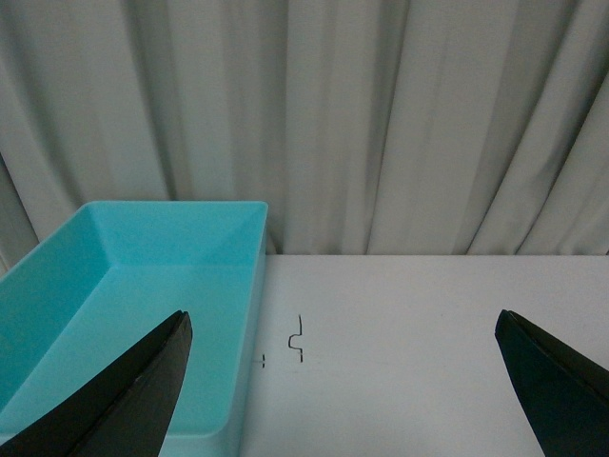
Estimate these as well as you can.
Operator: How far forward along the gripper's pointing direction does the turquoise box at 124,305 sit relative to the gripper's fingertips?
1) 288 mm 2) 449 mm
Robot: 1)
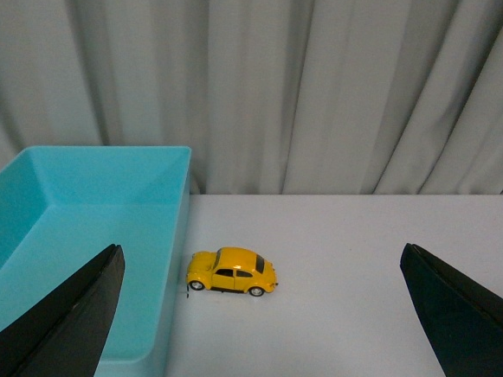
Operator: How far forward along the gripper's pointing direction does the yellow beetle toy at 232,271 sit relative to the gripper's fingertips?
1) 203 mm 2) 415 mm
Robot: 1)
